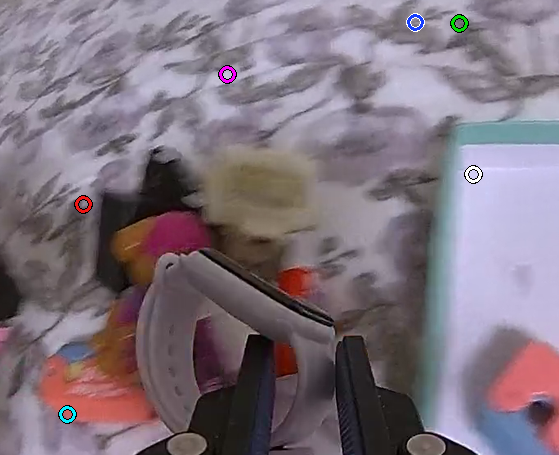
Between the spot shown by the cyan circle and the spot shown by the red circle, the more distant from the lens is the spot shown by the red circle.
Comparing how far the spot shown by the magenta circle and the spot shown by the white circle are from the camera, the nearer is the spot shown by the white circle.
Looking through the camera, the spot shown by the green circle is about 0.294 m away.
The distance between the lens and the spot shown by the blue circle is 0.308 m.
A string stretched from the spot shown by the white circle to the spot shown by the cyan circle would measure 0.233 m.
